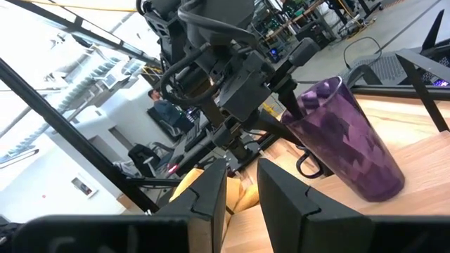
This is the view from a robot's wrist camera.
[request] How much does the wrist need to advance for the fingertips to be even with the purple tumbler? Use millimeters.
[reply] 152
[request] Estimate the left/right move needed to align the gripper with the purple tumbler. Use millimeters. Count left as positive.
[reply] -144
